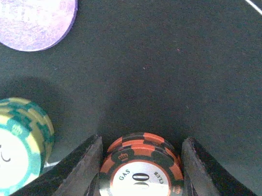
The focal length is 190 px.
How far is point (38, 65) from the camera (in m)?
0.093
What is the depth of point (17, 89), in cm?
9.5
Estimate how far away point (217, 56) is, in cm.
9.0
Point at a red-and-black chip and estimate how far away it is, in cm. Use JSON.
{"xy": [141, 164], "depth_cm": 8.3}
